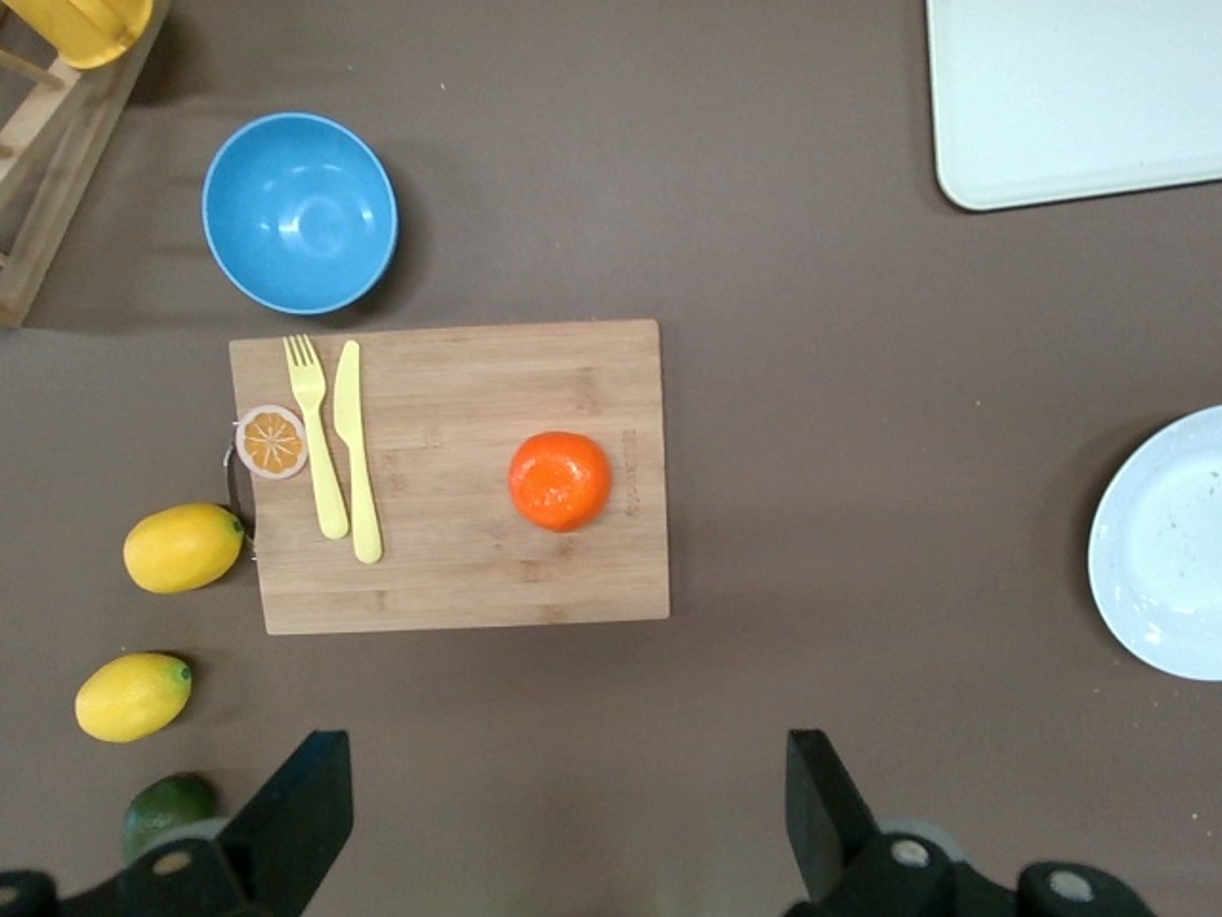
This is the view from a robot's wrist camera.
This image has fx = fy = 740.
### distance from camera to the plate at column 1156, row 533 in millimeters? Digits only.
593

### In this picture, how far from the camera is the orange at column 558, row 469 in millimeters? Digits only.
516

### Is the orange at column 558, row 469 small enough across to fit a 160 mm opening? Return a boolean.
True

